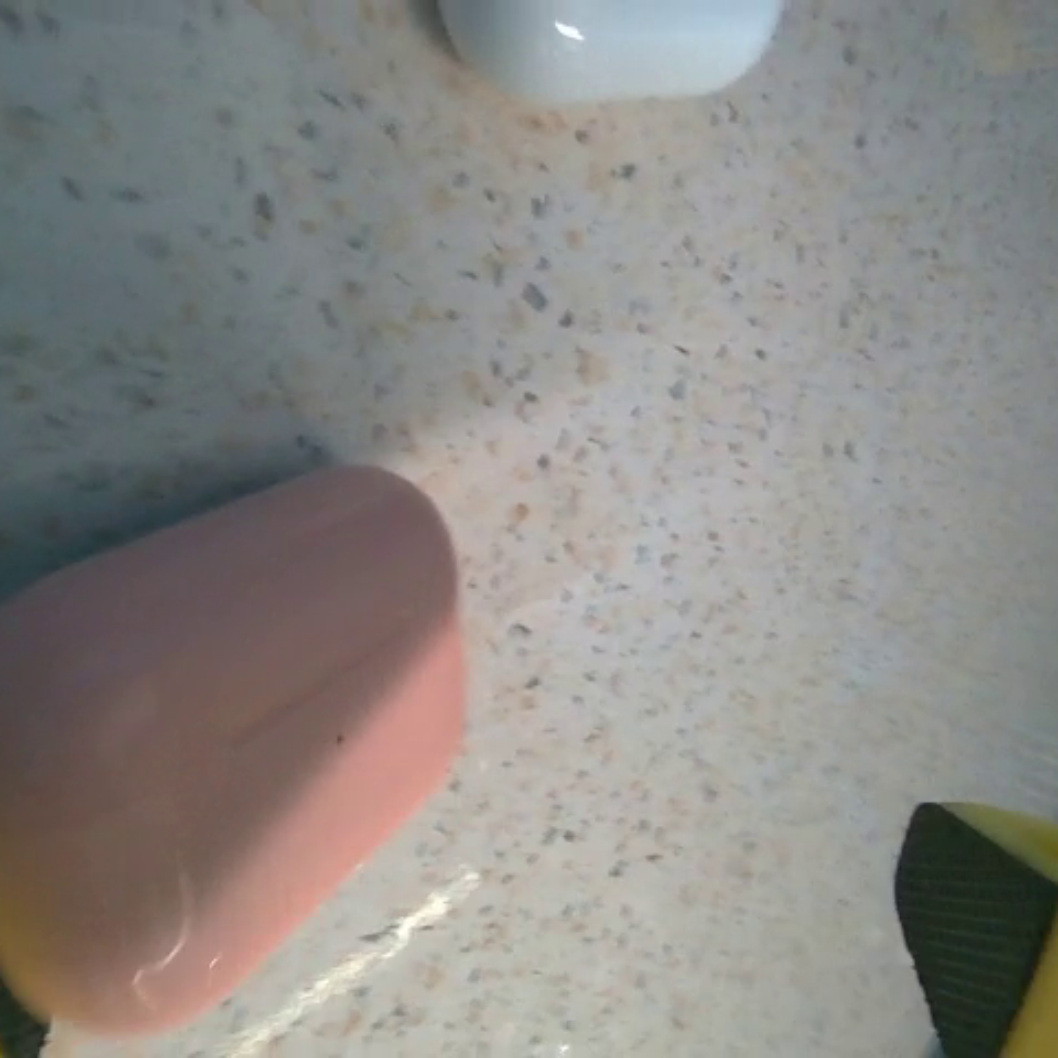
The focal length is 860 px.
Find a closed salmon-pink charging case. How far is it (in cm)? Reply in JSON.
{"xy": [203, 739], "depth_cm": 7.3}
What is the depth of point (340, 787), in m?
0.087
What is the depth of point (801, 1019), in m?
0.256
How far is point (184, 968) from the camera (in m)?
0.074
